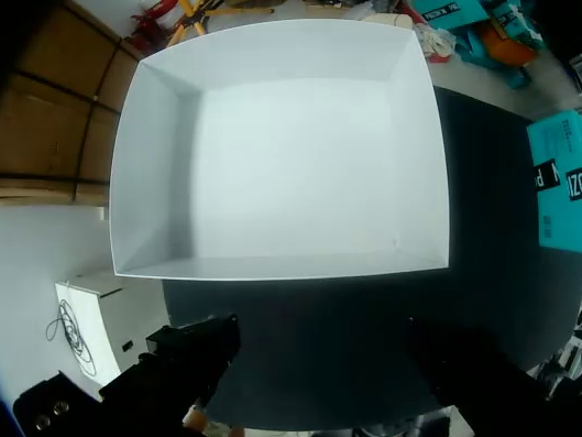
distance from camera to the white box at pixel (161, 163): 33 centimeters
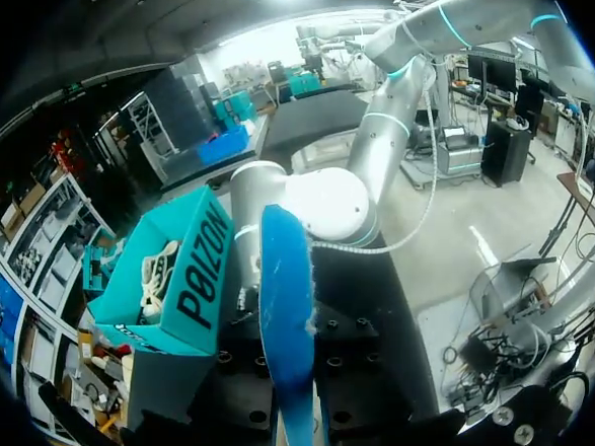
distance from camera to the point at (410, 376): 25 centimeters
